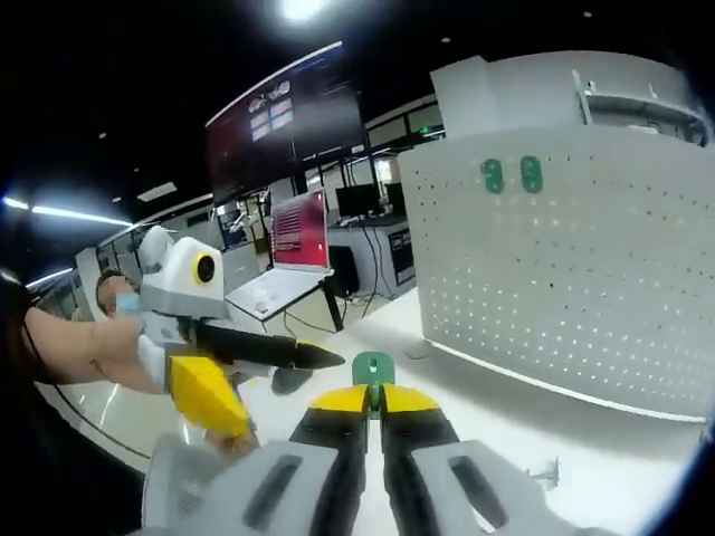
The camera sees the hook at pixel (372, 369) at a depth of 5in.
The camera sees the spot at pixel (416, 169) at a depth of 14in.
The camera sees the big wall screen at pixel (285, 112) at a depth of 20in.
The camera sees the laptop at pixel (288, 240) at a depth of 31in.
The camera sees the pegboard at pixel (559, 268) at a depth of 9in.
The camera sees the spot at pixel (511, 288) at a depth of 11in.
